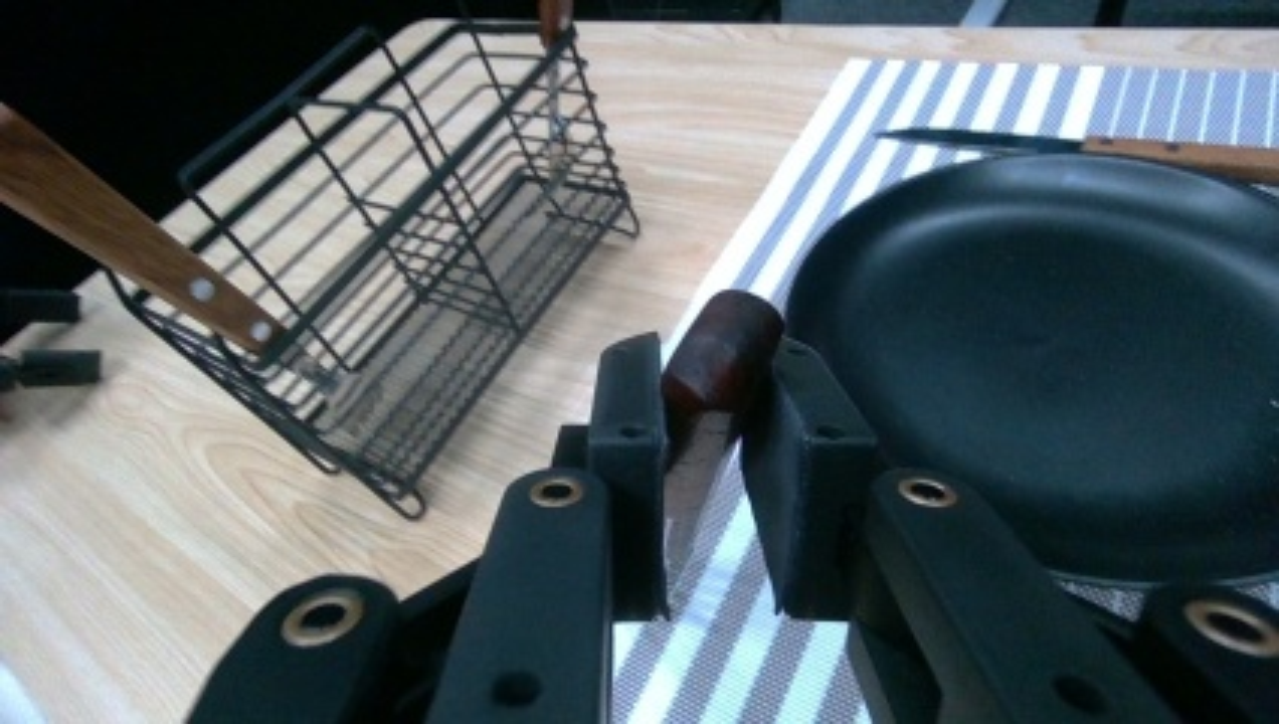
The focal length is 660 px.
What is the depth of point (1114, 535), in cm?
21.3
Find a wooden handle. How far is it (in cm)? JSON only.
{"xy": [55, 191], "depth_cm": 14.5}
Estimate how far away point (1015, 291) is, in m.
0.29
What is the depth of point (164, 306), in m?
0.48
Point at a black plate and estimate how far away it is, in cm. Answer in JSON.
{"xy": [1033, 309], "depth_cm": 28.3}
